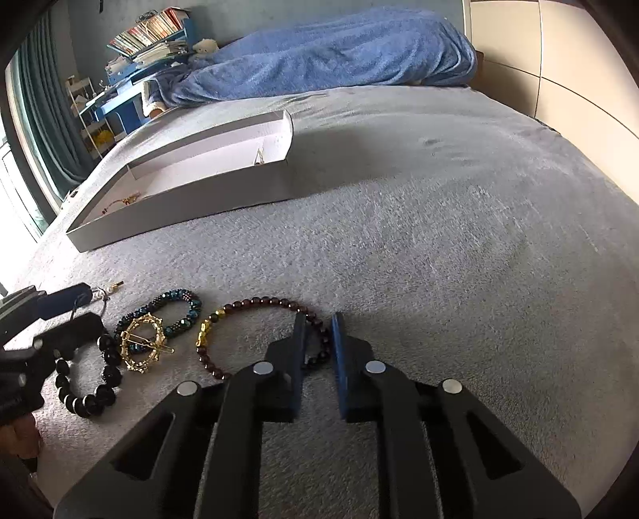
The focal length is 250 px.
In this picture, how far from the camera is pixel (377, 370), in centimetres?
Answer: 7.6 centimetres or so.
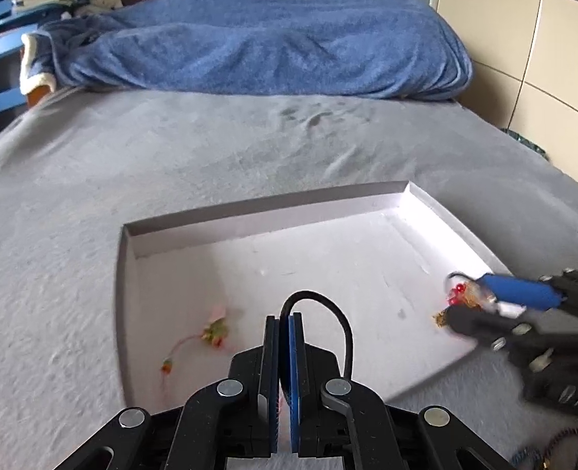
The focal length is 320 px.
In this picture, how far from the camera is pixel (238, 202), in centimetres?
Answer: 26.5 centimetres or so.
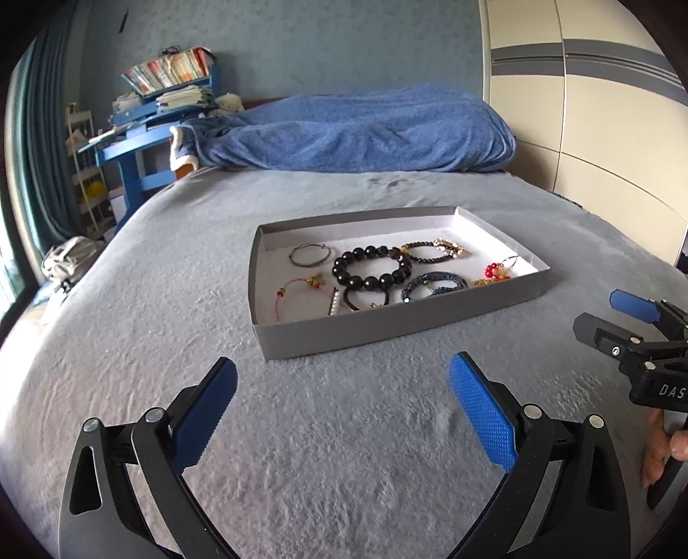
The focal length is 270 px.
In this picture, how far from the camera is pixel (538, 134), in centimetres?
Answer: 111.4 centimetres or so.
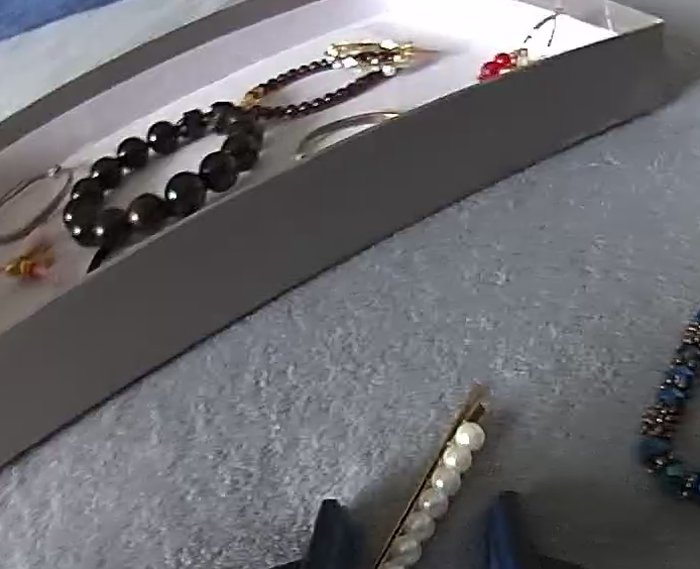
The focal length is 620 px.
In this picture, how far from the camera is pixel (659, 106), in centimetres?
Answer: 21.9 centimetres or so.
